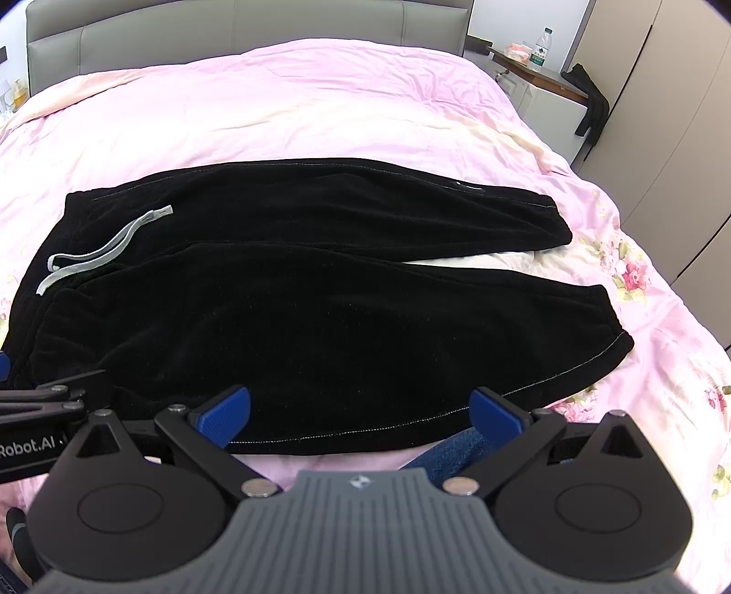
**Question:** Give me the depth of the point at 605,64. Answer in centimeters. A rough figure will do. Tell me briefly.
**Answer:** Maybe 121 centimetres.

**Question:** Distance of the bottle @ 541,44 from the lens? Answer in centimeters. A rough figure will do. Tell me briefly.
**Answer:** I'd say 100 centimetres.

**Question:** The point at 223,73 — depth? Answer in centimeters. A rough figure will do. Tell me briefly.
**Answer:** 75 centimetres from the camera.

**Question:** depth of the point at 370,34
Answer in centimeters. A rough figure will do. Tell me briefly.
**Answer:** Its depth is about 102 centimetres.

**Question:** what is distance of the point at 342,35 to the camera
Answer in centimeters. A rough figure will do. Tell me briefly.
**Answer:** 99 centimetres from the camera.

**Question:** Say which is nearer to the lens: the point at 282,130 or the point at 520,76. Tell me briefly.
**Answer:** The nearer one is the point at 282,130.

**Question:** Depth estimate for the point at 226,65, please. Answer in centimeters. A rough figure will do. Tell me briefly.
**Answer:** Close to 76 centimetres.

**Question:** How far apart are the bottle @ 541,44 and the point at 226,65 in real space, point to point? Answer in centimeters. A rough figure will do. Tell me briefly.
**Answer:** That's roughly 129 centimetres.

